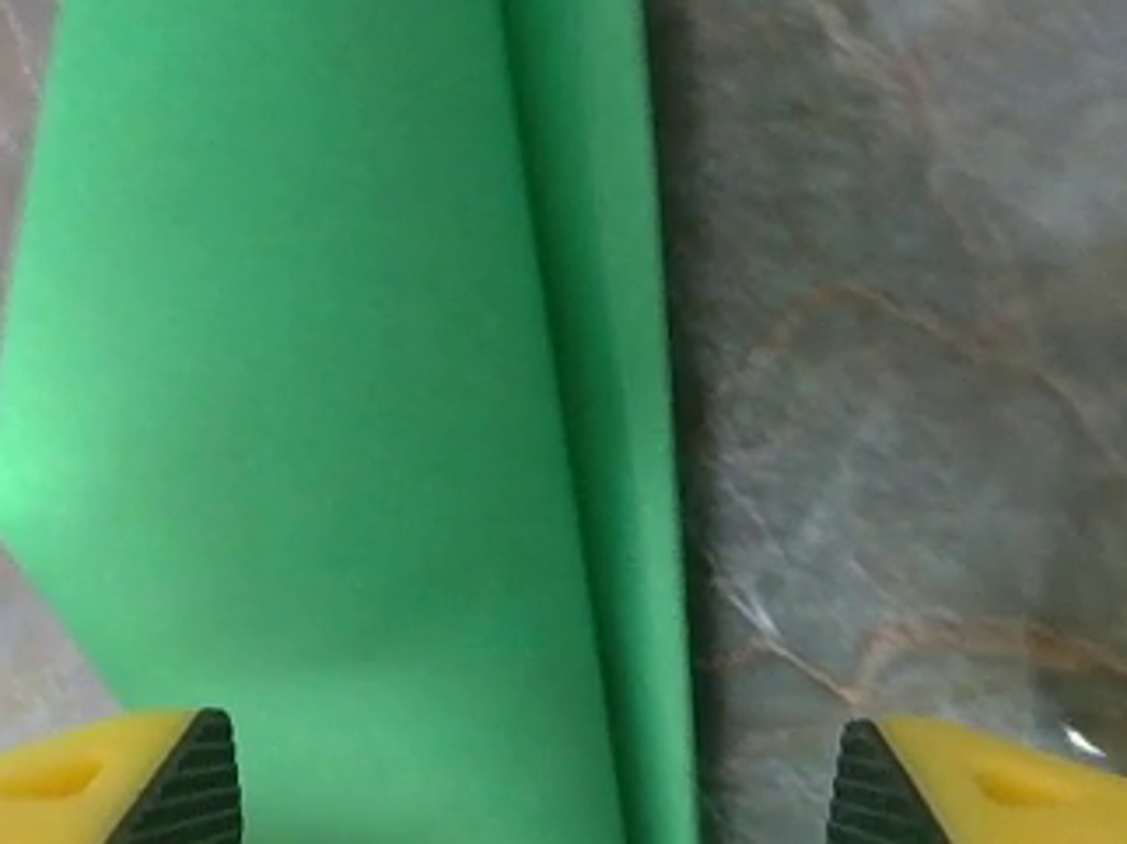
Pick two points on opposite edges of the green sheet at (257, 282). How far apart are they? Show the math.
Physical size ≈ 5.0 cm
Endpoints: (11, 299), (657, 255)
Size in the image = sqrt((657 - 11)^2 + (299 - 255)^2) = 647 px
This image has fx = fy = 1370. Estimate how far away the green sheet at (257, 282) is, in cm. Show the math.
Distance = focal length * physical size / size in the image = 1370 * 5.0 / 647 = 10.6 cm
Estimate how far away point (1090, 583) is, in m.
0.092
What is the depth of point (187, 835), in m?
0.083
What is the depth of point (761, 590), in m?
0.115
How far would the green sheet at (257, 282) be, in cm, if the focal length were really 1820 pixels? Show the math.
Distance = focal length * physical size / size in the image = 1820 * 5.0 / 647 = 14.1 cm
